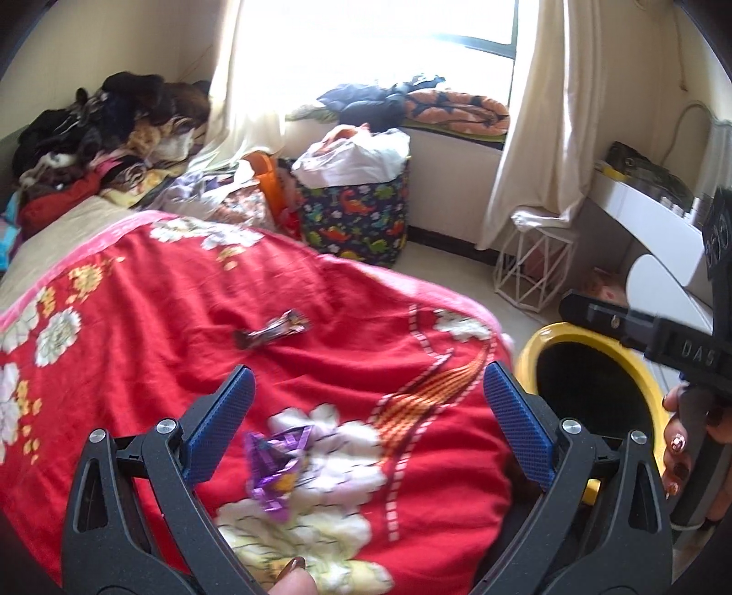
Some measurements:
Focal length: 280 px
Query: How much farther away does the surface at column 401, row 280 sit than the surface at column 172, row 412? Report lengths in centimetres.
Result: 23.5
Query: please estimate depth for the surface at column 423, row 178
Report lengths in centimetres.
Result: 137.7
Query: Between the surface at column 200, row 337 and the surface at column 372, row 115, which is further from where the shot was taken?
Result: surface at column 372, row 115
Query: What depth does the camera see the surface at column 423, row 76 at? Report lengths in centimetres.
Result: 122.4
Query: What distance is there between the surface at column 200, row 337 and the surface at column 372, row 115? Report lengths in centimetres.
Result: 135.6
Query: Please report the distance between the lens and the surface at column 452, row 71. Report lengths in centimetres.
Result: 118.3
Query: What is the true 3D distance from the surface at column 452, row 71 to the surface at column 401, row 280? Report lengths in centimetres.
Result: 151.6
